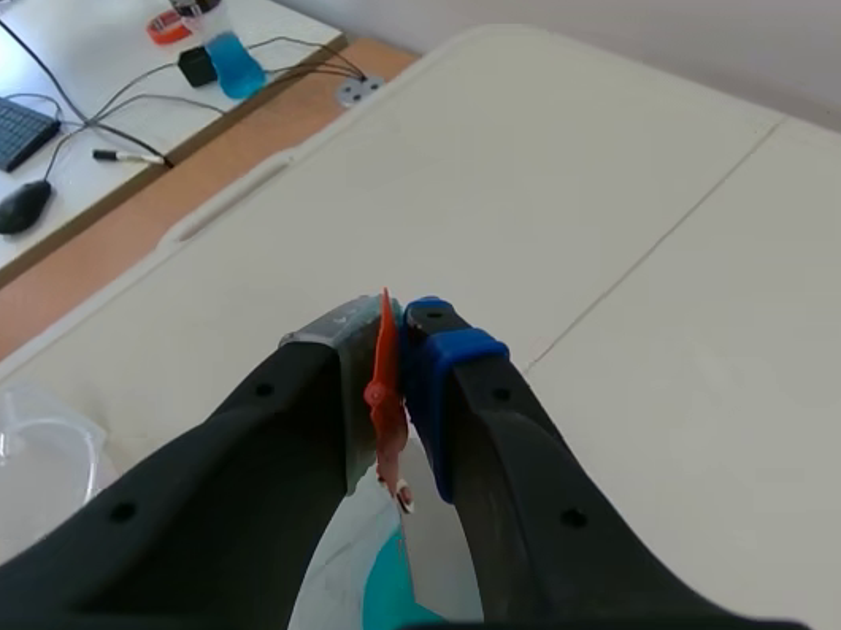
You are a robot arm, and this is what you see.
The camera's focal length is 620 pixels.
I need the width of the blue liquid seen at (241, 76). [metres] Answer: 0.060 metres
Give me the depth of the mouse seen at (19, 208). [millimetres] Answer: 860 millimetres
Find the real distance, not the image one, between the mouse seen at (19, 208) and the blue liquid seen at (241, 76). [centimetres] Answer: 36.4 centimetres
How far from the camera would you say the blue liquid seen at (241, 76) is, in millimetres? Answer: 933 millimetres
